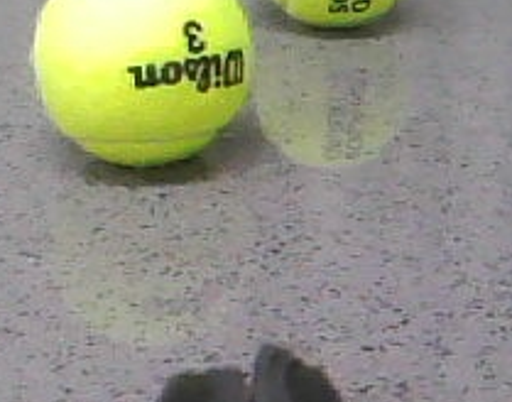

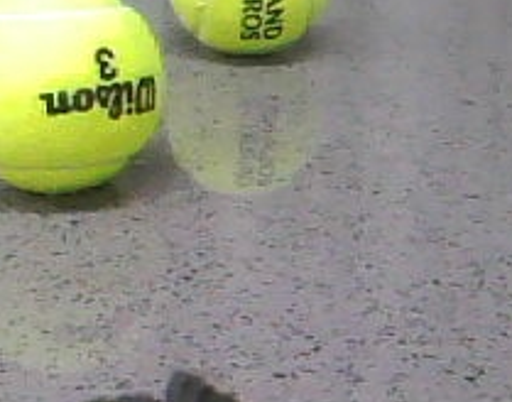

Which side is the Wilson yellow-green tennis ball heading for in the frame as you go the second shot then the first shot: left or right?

right

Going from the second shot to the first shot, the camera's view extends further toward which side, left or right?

left

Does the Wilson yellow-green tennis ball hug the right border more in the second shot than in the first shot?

no

